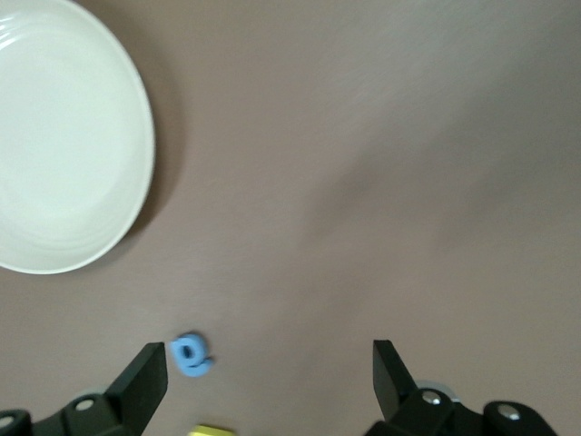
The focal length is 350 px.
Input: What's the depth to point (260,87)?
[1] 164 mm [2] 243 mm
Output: 2
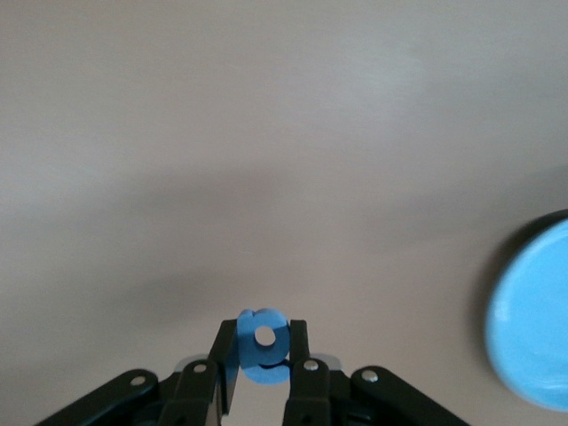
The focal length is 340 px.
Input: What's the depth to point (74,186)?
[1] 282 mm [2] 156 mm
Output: 1
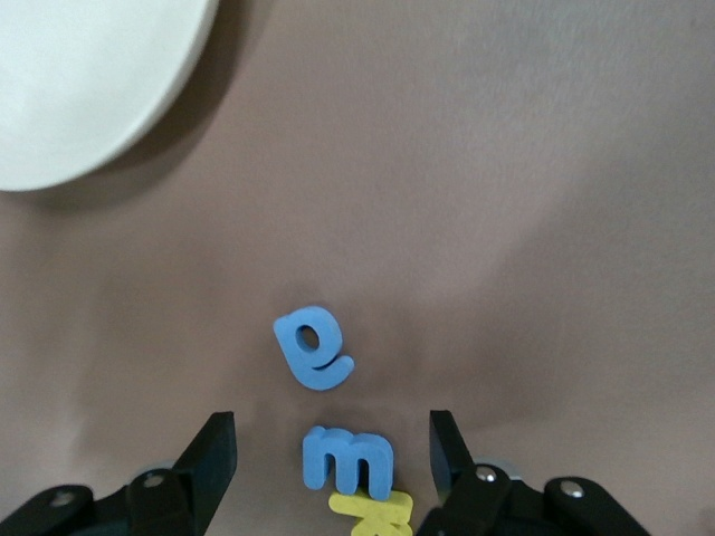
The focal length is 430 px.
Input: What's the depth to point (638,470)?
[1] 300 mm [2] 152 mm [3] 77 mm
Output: 2
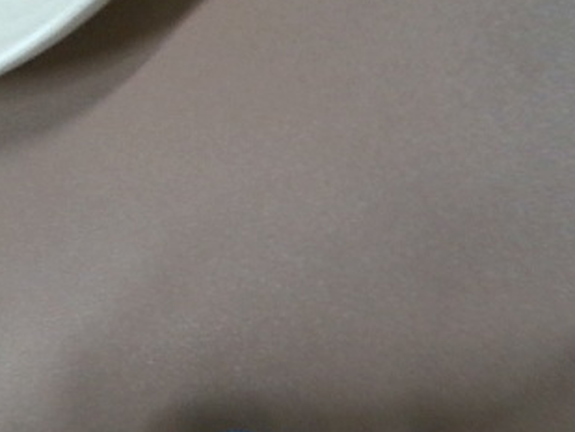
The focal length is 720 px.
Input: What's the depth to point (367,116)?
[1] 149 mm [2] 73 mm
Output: 1
